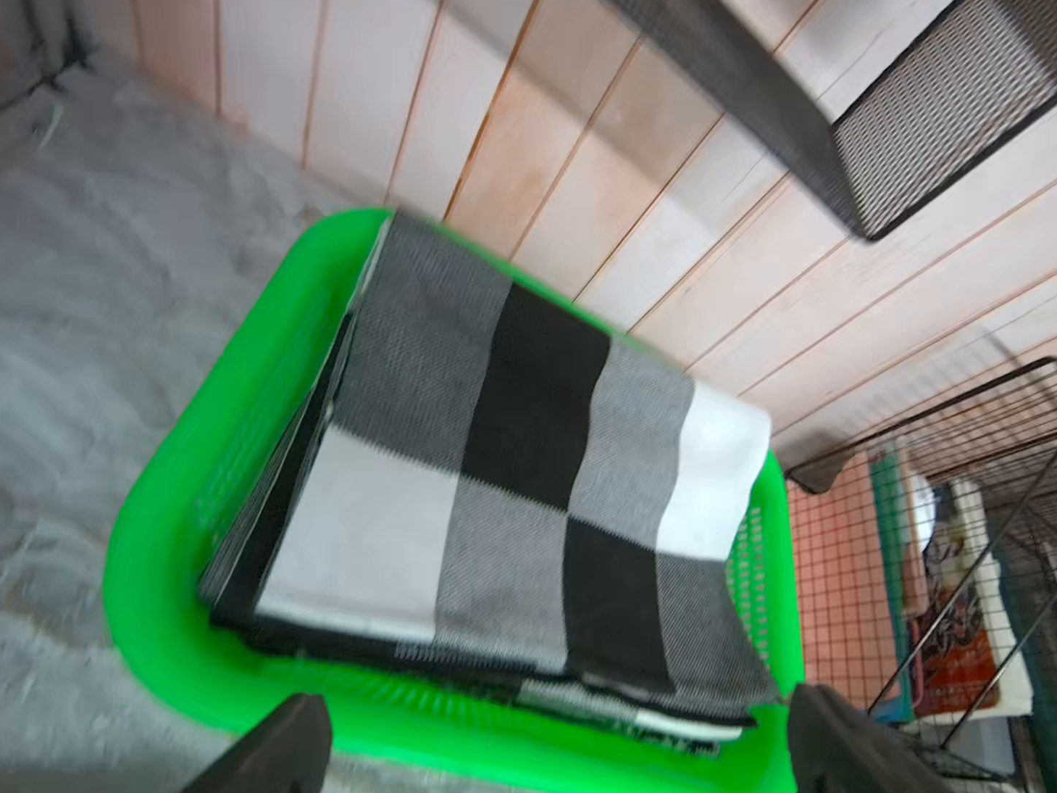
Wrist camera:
Question: Width across the cloth at pixel (506, 504), please.
A: 5.7 centimetres
B: 10.9 centimetres
C: 3.0 centimetres
D: 21.0 centimetres
Answer: D

Question: What is the depth value of the cloth at pixel (506, 504)?
A: 16.9 centimetres
B: 9.6 centimetres
C: 29.9 centimetres
D: 5.4 centimetres
Answer: C

Question: Tell me how long the cloth at pixel (506, 504) is, end to end.
A: 30.5 centimetres
B: 17.6 centimetres
Answer: A

Question: Distance, the green basket at pixel (399, 719) to the cloth at pixel (506, 504)?
A: 17.5 centimetres
B: 12.5 centimetres
C: 8.9 centimetres
D: 24.5 centimetres
Answer: B

